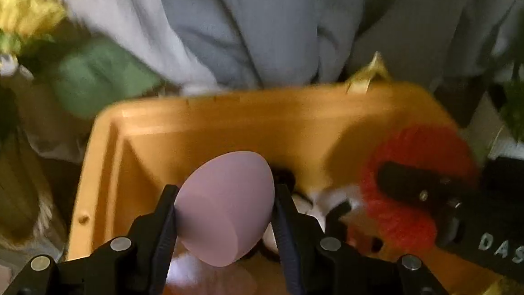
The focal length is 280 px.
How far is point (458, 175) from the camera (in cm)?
10.3
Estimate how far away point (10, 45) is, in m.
0.124
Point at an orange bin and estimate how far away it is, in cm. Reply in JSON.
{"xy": [322, 131], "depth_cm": 22.4}
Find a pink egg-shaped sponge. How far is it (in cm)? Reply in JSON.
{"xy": [224, 205], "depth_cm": 9.4}
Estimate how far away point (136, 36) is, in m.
0.240
